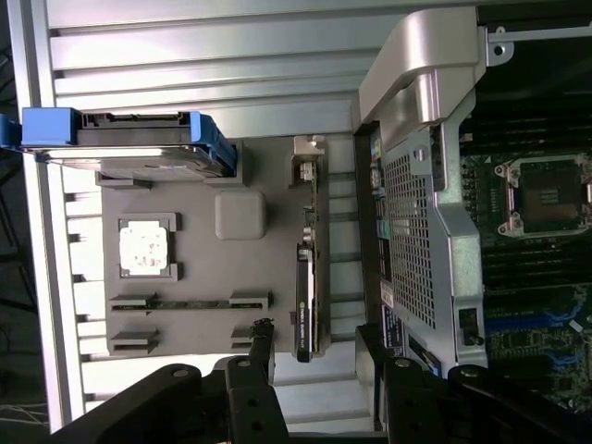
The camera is 35.0 cm above the table.
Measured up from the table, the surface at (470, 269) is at 15.6 cm.
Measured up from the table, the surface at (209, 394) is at 25.2 cm.
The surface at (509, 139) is 0.0 cm above the table.
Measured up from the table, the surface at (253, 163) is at 0.0 cm.
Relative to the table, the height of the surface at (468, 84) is 15.4 cm.
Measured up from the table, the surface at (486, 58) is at 15.4 cm.
